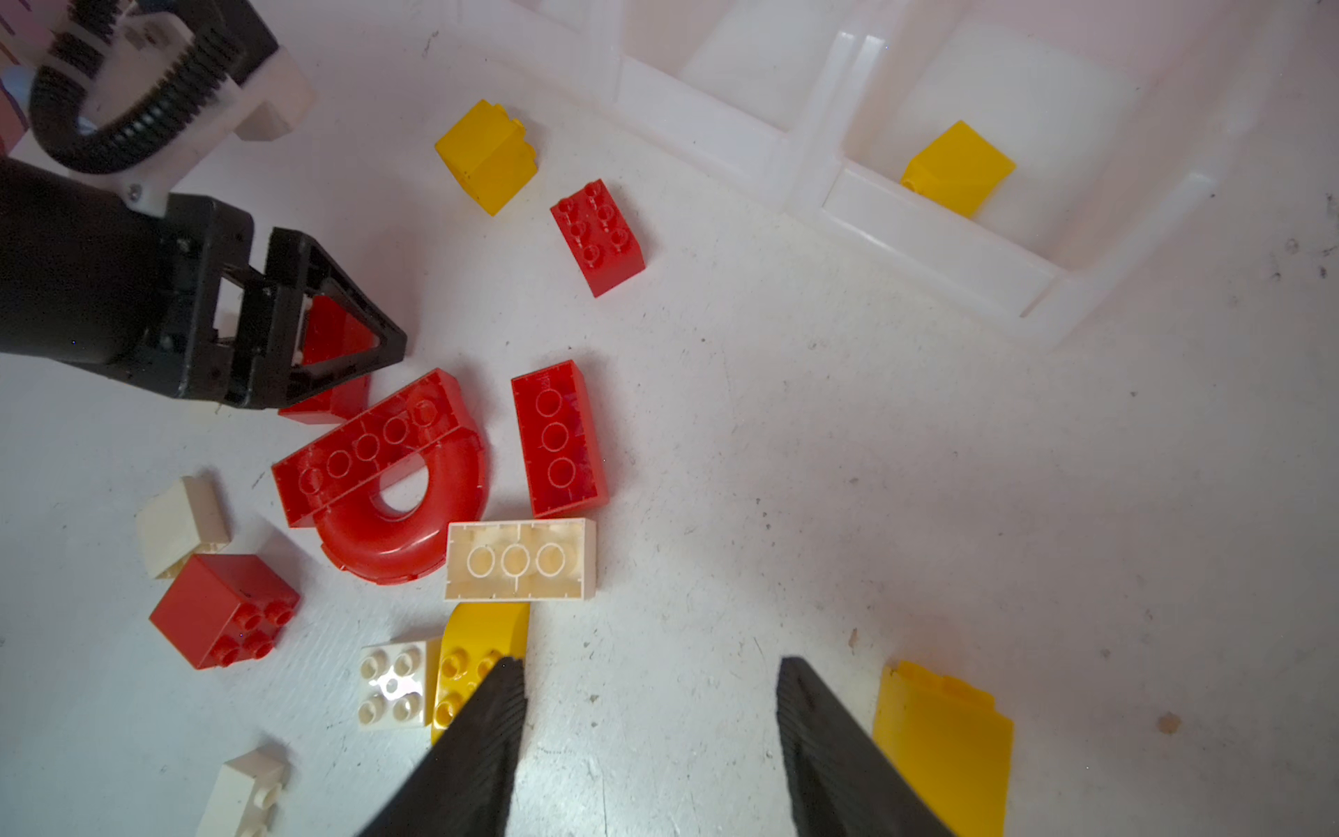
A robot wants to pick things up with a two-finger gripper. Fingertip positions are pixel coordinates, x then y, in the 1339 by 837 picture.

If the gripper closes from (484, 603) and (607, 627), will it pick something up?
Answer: No

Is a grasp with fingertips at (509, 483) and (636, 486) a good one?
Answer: Yes

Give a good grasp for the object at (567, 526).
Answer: [[515, 483], [631, 476]]

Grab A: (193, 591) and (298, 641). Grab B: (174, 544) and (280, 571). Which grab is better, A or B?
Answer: A

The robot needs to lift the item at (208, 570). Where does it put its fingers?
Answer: [[192, 679], [312, 550]]

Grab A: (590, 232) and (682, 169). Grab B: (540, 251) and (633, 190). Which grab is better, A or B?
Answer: B

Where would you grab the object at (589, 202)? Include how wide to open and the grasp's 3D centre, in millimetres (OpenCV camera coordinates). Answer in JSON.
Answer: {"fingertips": [[558, 270], [642, 218]], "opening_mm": 54, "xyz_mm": [-25, -90, 261]}

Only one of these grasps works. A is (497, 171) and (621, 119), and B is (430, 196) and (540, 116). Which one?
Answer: B

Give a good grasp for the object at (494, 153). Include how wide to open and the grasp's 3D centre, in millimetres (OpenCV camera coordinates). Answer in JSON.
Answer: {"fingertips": [[437, 193], [559, 146]], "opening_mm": 80, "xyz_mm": [-90, -140, 284]}

